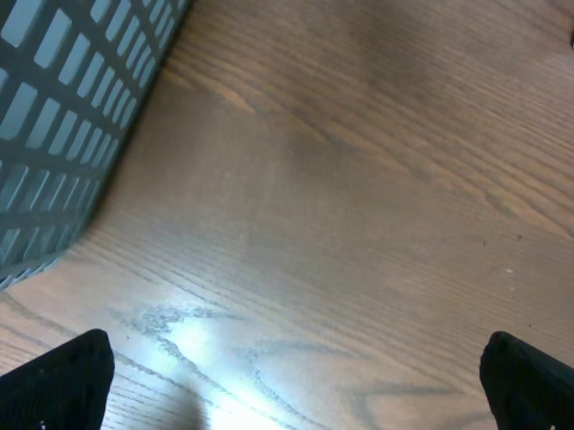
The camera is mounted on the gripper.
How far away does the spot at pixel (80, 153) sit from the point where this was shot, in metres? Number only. 0.251
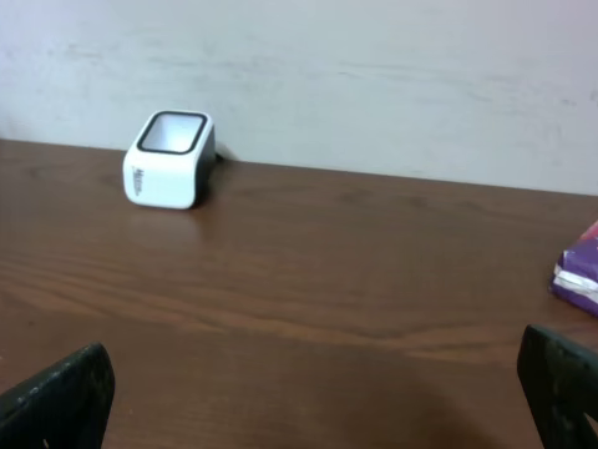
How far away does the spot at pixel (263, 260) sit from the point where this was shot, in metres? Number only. 0.414
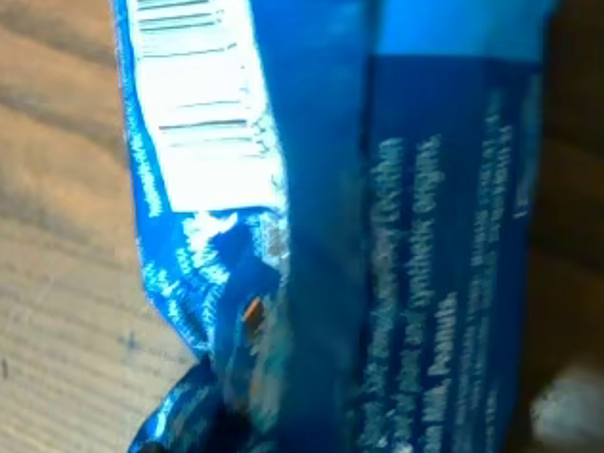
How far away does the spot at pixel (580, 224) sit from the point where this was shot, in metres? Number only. 0.078
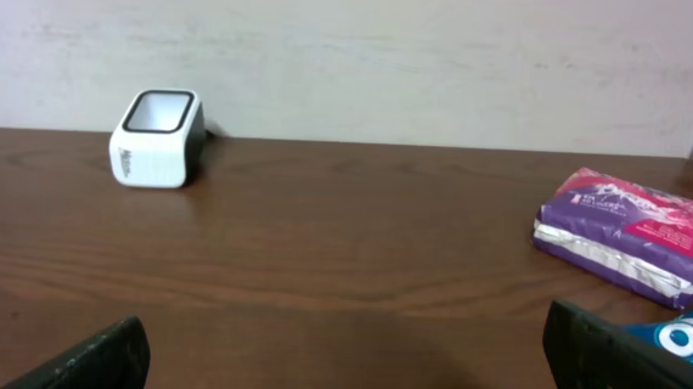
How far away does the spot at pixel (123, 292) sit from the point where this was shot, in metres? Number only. 0.322
